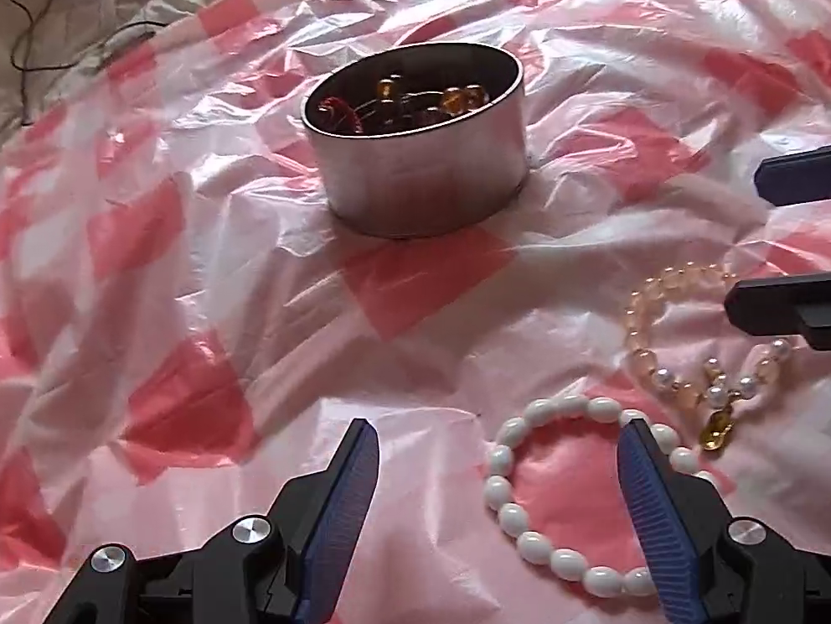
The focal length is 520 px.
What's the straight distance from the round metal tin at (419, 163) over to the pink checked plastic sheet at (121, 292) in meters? 0.145m.
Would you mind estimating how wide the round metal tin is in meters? 0.087m.
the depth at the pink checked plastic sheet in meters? 0.187m.
